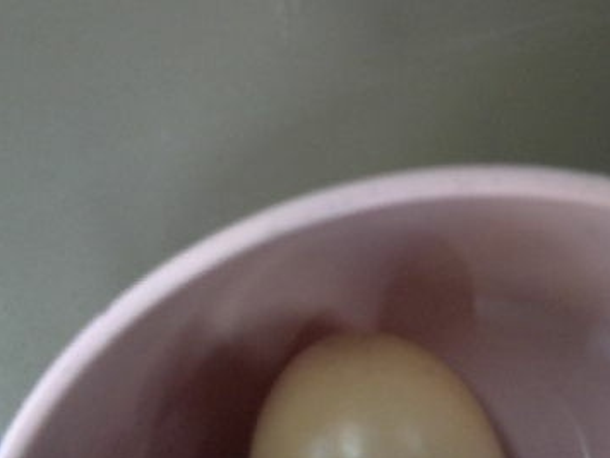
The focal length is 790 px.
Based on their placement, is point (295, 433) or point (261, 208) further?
point (261, 208)

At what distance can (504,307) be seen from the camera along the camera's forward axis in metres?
0.138

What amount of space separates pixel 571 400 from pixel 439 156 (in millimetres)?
51

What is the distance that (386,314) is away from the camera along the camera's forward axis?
0.139 meters

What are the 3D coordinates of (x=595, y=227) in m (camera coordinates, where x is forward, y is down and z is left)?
(0.128, 0.000, -0.048)

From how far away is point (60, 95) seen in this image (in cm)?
14.5

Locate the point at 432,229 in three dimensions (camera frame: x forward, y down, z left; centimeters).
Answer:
(12.9, 0.0, -2.1)

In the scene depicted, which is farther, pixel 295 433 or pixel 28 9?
pixel 28 9

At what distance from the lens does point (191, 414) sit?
13.9 cm

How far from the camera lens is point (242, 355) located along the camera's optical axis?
0.138 metres

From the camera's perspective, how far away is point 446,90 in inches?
5.52

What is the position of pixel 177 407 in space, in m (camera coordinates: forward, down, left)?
(0.138, 0.030, 0.021)

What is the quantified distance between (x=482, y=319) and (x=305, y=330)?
31mm

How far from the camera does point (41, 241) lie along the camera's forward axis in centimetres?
15.1

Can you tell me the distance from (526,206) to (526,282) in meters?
0.016

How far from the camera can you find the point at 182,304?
5.37 inches

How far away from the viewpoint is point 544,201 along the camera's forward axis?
0.125 metres

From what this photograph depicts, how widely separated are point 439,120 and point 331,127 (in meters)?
0.019

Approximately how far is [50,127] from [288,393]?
0.064m

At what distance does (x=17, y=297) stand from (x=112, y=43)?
5.0 cm

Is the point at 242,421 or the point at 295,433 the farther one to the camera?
the point at 242,421
